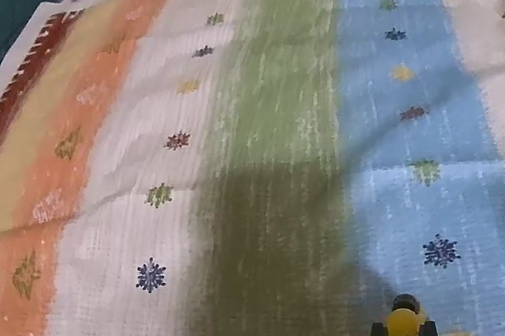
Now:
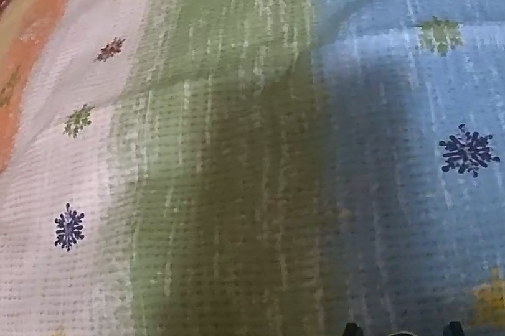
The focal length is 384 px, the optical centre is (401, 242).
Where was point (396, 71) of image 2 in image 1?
[397, 195]
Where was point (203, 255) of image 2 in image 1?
[268, 306]
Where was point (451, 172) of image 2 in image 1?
[430, 264]
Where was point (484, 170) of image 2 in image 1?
[450, 263]
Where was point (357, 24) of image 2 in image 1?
[372, 160]
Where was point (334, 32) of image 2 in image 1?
[357, 163]
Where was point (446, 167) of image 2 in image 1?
[426, 261]
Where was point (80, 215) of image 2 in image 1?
[161, 268]
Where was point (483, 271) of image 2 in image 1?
[448, 326]
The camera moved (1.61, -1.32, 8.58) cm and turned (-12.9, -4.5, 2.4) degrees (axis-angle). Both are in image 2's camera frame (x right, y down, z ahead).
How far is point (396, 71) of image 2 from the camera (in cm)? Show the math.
Same point in image 1: (397, 195)
Lens distortion: too large to triangulate
Depth ≈ 15.2 cm
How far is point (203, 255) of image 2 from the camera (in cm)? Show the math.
Same point in image 1: (268, 306)
Lens distortion: too large to triangulate
Depth ≈ 13.2 cm
